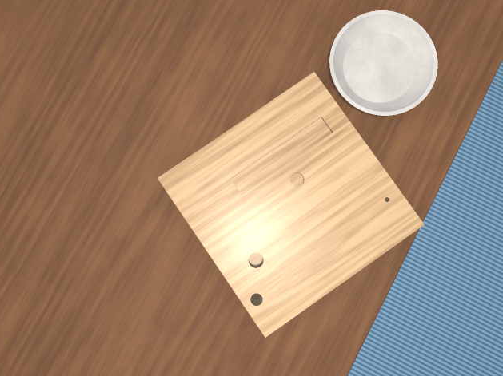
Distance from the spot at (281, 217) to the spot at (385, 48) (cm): 25.6
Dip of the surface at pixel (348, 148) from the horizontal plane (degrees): 0
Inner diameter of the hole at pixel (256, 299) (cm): 1.3
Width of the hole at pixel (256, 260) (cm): 1.6
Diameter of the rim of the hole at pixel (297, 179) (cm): 1.5
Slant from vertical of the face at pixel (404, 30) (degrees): 49
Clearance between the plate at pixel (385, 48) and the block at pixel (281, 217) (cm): 2.4
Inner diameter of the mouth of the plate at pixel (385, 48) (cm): 12.1
